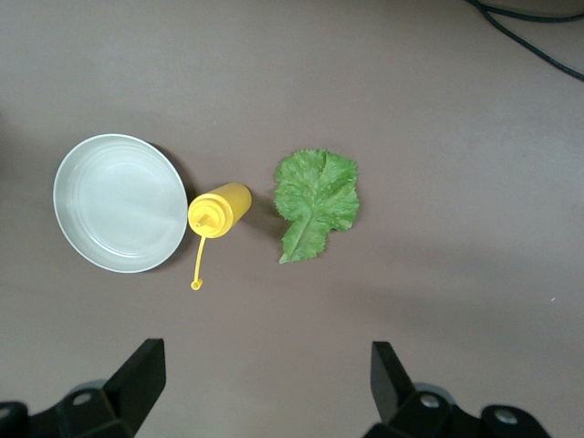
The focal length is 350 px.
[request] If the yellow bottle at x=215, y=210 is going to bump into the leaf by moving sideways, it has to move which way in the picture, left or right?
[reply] Right.
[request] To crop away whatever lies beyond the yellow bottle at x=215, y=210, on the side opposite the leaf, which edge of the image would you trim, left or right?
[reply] Left.
